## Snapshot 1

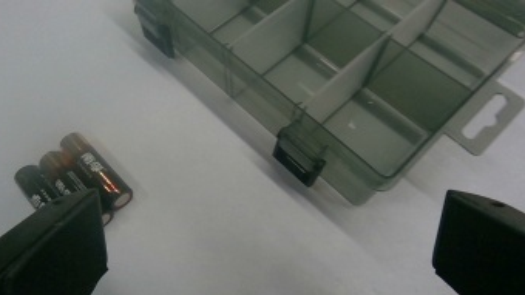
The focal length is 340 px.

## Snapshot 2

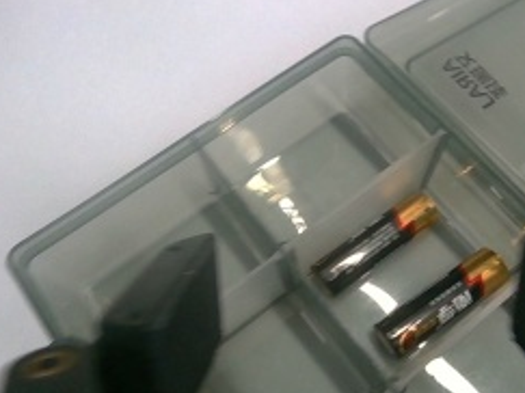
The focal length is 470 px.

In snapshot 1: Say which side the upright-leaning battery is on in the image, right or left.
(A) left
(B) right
A

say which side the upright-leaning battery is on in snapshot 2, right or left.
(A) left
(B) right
B

